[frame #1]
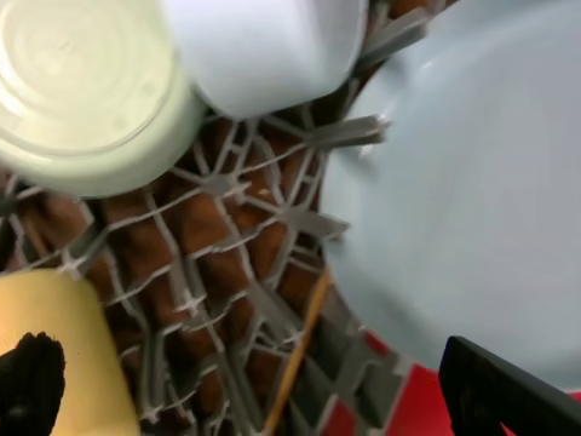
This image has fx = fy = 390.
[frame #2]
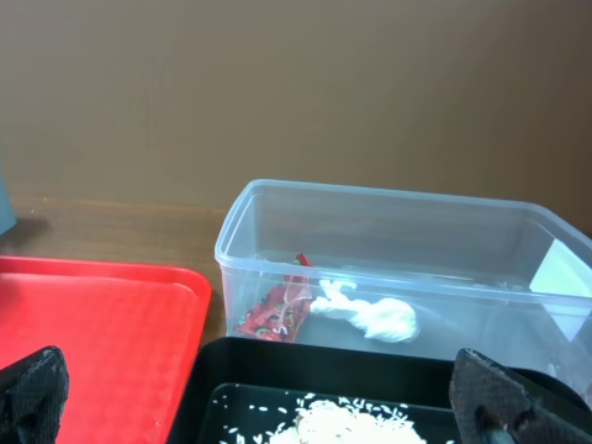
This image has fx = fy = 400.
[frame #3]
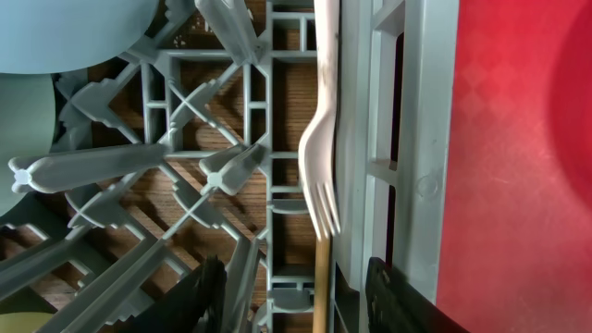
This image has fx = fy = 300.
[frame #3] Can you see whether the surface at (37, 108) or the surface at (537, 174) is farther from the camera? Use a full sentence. Comparing how far the surface at (37, 108) and the surface at (537, 174) are from the camera, the farther is the surface at (537, 174).
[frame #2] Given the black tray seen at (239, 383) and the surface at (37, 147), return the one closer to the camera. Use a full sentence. Out of the black tray seen at (239, 383) and the surface at (37, 147), closest to the camera is the black tray seen at (239, 383).
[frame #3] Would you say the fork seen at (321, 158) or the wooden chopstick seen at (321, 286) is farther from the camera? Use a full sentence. Between the fork seen at (321, 158) and the wooden chopstick seen at (321, 286), the more distant from the lens is the wooden chopstick.
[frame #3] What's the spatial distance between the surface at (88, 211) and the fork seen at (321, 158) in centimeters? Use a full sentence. The Euclidean distance from the surface at (88, 211) to the fork seen at (321, 158) measures 11.8 cm.
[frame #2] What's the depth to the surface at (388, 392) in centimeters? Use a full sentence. Measured from the camera, the surface at (388, 392) is 31.6 cm away.
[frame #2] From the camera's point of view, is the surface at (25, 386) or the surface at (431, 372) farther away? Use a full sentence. Looking at the surface at (431, 372) and the surface at (25, 386), the one further back is the surface at (431, 372).
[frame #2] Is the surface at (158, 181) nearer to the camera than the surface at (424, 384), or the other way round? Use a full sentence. Comparing the surface at (424, 384) with the surface at (158, 181), the nearer to the camera is the surface at (424, 384).
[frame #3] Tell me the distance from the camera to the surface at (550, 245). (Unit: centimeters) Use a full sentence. In camera coordinates, the surface at (550, 245) has a depth of 19.1 cm.
